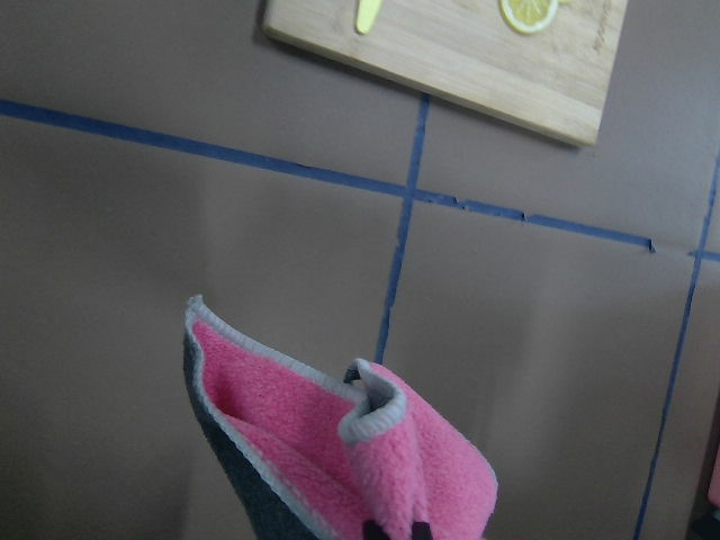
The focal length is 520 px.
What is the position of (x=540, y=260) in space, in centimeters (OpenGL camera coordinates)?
(17.9, 1.3, -52.1)

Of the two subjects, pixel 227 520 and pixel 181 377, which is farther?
pixel 227 520

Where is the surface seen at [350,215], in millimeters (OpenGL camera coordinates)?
(-8, 48, -436)

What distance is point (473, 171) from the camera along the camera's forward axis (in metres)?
0.477

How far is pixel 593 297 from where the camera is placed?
55.6 cm

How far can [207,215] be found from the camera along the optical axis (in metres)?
0.391

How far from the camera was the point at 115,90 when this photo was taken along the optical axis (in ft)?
1.170

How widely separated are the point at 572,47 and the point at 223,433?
0.467m

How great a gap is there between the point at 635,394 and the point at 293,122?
48.9 cm

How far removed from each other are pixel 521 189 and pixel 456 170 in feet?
0.248

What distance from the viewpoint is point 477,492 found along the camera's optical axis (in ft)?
0.594

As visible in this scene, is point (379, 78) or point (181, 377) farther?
point (379, 78)

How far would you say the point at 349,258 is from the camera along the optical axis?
1.444 feet

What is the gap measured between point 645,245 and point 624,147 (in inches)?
4.39

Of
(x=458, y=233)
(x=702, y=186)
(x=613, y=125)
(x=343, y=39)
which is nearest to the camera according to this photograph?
(x=343, y=39)

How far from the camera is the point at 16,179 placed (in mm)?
341

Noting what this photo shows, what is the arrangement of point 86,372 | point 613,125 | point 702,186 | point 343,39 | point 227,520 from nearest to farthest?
point 86,372 → point 343,39 → point 227,520 → point 613,125 → point 702,186

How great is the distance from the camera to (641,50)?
1.767 ft

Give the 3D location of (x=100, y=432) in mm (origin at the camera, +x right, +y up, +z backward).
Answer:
(-189, -116, -381)

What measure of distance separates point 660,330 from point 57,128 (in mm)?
628

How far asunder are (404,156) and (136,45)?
219 millimetres

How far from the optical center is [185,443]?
0.406 m
